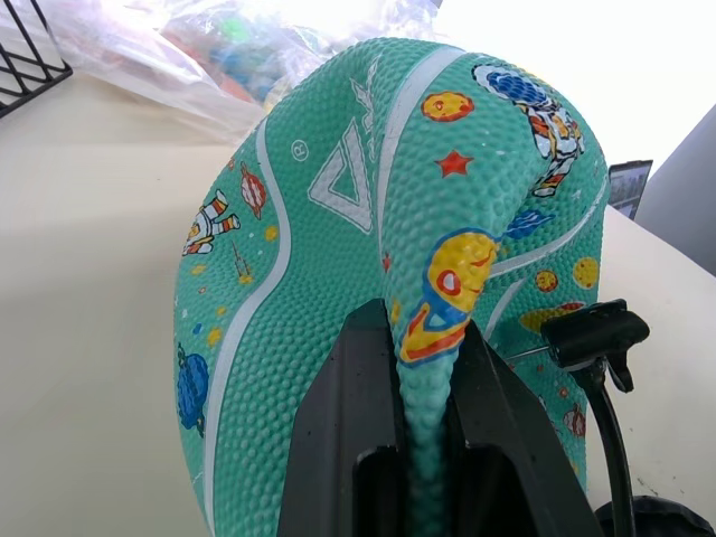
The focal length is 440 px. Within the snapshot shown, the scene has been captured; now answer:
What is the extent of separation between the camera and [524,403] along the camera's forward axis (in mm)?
60

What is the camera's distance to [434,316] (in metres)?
0.063

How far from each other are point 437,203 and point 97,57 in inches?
15.05

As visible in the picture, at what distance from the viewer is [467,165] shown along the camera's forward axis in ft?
0.224

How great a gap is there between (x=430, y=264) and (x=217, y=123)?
341mm

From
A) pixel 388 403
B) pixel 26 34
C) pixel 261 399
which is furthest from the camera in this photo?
pixel 26 34

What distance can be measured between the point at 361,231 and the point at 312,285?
20 millimetres

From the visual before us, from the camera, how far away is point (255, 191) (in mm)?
138

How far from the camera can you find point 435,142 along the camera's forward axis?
72 millimetres

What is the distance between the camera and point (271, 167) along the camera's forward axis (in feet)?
0.434

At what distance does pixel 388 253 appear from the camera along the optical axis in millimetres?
71

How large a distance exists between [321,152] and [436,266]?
0.071m

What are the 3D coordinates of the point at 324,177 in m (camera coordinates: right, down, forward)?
(-0.008, -0.026, 0.124)

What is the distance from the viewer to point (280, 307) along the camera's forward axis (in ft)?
0.372

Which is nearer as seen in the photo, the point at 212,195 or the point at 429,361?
the point at 429,361

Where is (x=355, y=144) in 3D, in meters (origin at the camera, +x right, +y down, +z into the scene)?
(0.000, -0.033, 0.117)

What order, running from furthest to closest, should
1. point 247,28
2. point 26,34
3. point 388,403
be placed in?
point 247,28
point 26,34
point 388,403

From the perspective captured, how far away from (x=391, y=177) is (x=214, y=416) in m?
0.066

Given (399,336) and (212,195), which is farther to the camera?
(212,195)

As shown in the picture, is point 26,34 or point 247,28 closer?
point 26,34

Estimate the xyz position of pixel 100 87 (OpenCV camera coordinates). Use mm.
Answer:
(-196, -142, 342)

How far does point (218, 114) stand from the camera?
1.200 ft

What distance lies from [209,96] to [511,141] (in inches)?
13.58
